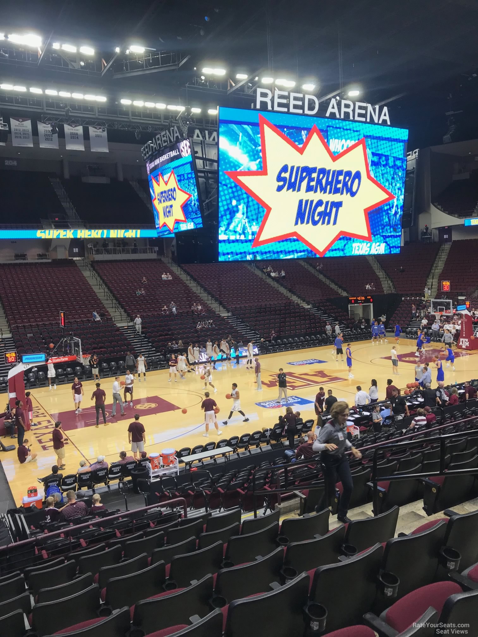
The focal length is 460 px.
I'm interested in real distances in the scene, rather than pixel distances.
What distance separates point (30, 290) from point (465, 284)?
99.8 ft

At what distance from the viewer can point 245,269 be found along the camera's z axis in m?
37.3

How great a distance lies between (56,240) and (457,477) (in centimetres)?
3536

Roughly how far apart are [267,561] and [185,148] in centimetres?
1340

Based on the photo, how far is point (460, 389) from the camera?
48.9 ft

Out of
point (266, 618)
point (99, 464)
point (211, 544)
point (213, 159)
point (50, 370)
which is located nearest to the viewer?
point (266, 618)

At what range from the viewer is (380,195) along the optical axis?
1471 centimetres

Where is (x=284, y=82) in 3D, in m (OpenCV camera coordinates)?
(2.14, -10.98, 21.48)

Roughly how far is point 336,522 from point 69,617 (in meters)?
2.91

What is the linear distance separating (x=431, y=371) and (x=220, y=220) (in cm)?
1367

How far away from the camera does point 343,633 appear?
2256 mm

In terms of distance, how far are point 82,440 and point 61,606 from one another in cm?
1133

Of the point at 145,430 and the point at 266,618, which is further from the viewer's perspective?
the point at 145,430

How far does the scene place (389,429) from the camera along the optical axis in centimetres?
1148

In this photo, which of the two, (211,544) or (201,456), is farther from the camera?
(201,456)

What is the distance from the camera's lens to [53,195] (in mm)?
35969

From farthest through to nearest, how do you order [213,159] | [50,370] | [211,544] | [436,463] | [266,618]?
[50,370] > [213,159] > [436,463] > [211,544] > [266,618]

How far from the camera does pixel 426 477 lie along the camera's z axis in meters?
5.19

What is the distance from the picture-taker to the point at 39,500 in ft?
31.0

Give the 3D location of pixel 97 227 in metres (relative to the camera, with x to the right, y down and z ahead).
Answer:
(-10.26, -6.58, 33.56)

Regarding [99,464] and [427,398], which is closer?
[99,464]

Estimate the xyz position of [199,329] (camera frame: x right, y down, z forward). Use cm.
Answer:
(-238, 68, 2816)

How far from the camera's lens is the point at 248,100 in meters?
25.2
